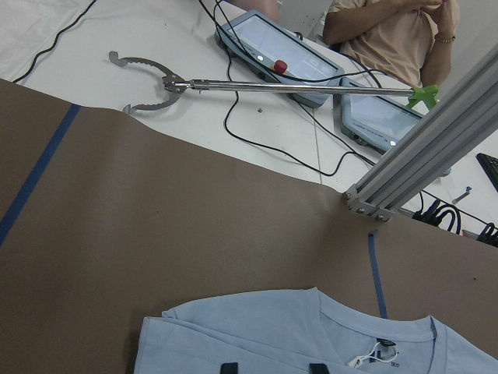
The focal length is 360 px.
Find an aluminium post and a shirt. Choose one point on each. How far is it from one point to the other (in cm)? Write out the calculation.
Aluminium post: at (420, 157), depth ≈ 41.9 cm
Shirt: at (296, 334), depth ≈ 35.7 cm
Offset across the image ≈ 23.6 cm
Depth offset = 41.9 − 35.7 = 6.2 cm
Distance = √(offset across the image² + depth offset²) = √(23.6² + 6.2²) = 24.4 cm
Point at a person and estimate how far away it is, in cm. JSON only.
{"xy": [388, 30], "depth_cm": 134.6}
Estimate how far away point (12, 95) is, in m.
0.390
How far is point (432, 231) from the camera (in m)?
0.553
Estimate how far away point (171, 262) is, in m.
0.349
